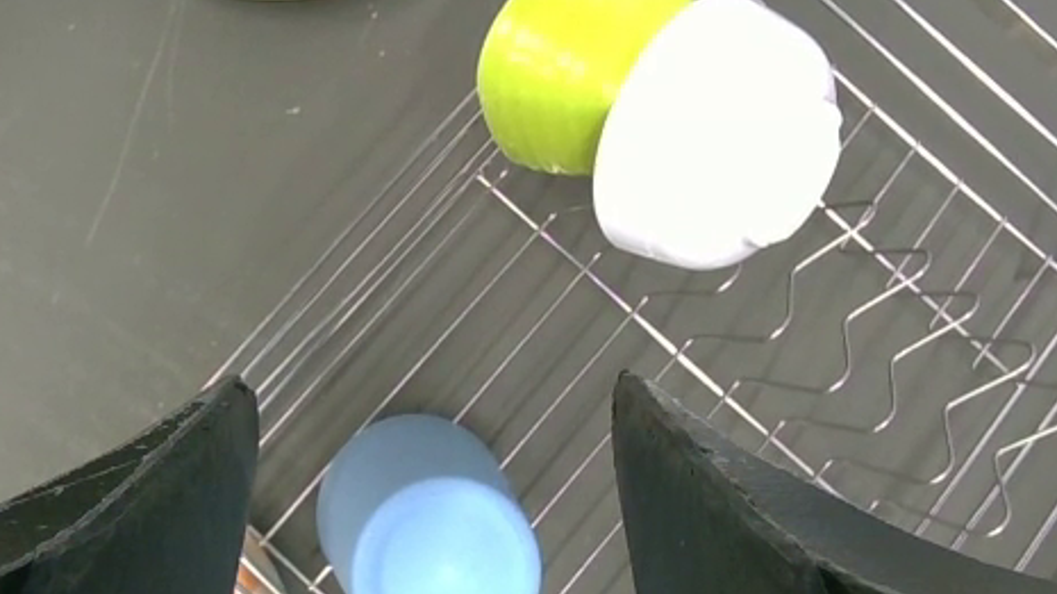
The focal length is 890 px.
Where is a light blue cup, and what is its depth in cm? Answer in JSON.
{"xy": [428, 545], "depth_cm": 27.8}
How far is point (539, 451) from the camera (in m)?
0.44
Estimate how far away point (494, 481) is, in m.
0.30
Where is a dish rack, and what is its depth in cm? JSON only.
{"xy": [949, 351], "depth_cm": 46.7}
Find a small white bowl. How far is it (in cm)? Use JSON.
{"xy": [721, 130], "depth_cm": 31.3}
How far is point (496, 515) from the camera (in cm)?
28.2
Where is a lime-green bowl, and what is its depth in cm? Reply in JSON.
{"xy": [571, 33], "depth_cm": 32.0}
